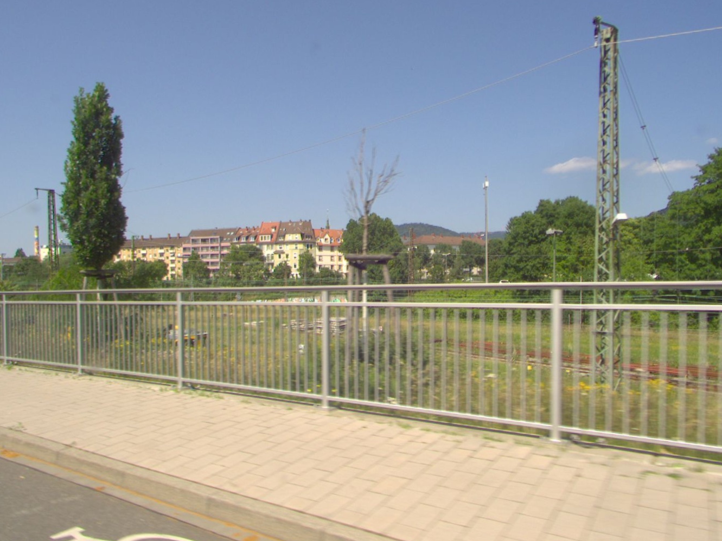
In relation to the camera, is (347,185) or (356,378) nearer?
(356,378)

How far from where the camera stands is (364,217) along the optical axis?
7.78 metres

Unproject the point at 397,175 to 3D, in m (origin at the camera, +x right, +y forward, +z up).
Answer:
(0.53, 7.83, 1.33)

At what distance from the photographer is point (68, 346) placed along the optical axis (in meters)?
9.87

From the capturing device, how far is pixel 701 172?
7610cm

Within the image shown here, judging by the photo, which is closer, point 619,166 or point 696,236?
point 619,166

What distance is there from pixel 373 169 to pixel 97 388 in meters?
4.73

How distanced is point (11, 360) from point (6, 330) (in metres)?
0.54

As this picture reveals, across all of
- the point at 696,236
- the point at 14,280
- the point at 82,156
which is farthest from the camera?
the point at 696,236

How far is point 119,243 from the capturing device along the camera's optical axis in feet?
38.8

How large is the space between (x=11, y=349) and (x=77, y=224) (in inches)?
108

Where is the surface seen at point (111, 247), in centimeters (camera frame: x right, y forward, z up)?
(-555, 1188, 48)

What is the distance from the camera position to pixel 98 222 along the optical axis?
37.0 ft

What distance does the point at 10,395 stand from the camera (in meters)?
7.01

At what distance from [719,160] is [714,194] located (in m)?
5.43

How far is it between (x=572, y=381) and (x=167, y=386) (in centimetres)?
3824

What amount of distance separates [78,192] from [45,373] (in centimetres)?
437

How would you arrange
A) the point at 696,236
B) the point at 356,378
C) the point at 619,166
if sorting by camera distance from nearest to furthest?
the point at 356,378, the point at 619,166, the point at 696,236

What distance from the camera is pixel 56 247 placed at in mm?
48098

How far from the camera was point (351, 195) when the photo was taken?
7644 millimetres

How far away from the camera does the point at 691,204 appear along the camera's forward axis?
71.8 metres

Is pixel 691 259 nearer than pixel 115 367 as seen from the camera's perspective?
No

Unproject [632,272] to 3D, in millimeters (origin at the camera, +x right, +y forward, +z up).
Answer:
(39509, 77600, -353)
